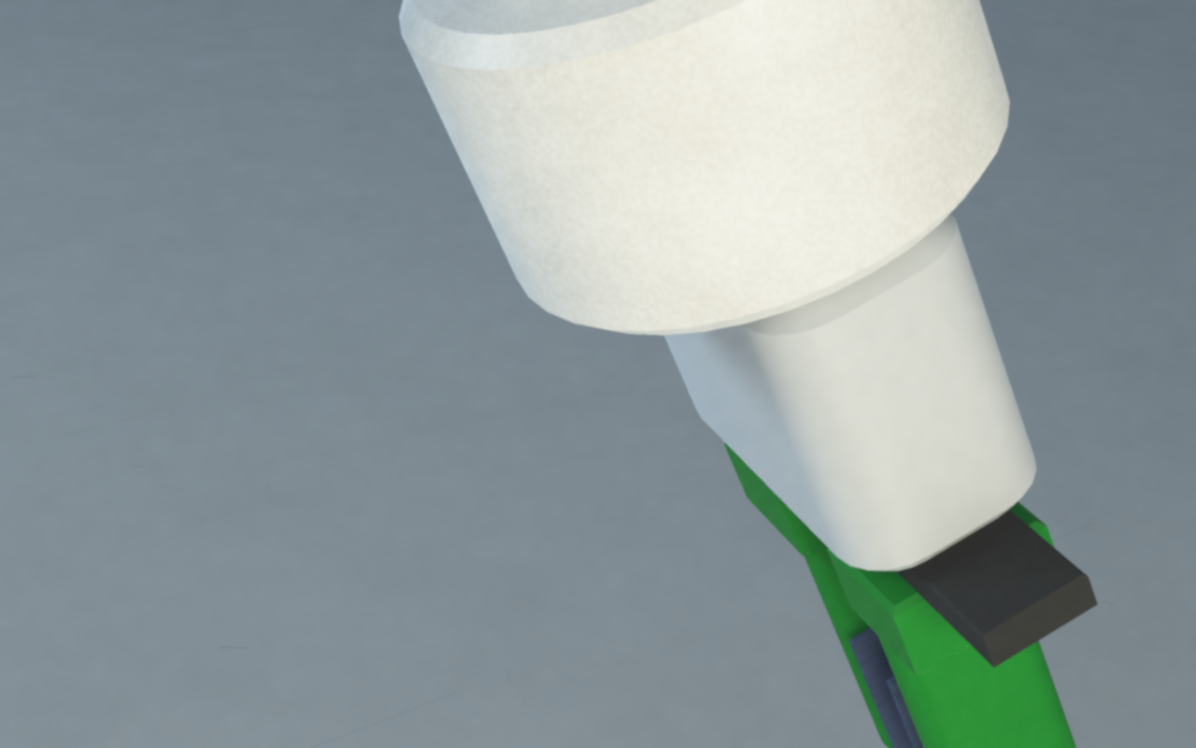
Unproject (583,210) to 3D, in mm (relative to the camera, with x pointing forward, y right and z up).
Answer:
(263, -2, 20)

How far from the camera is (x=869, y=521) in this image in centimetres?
28.6

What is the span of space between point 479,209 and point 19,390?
0.407 metres

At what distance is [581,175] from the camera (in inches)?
10.18

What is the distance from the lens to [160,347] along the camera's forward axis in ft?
4.073

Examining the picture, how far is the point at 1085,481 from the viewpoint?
3.566ft

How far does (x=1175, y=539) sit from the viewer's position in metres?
1.026

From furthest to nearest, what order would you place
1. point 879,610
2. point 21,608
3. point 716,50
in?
1. point 21,608
2. point 879,610
3. point 716,50

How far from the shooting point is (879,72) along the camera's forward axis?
10.04 inches

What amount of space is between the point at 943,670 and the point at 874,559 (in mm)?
38

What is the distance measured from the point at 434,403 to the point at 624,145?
36.29 inches

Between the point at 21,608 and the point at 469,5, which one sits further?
the point at 21,608

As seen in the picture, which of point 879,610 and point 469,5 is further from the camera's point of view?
point 879,610

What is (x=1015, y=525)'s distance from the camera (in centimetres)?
29.3

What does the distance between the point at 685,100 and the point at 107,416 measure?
941mm

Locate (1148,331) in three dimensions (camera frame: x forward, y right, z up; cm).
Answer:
(128.4, 33.1, 2.6)

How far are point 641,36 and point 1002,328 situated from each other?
106.7 centimetres

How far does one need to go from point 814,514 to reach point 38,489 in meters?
0.828

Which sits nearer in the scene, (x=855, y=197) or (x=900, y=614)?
(x=855, y=197)

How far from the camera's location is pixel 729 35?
0.245 m

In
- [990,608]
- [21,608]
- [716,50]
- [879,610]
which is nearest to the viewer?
[716,50]

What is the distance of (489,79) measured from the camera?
0.256 metres

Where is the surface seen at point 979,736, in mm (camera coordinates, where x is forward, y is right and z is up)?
(329, 59, -56)
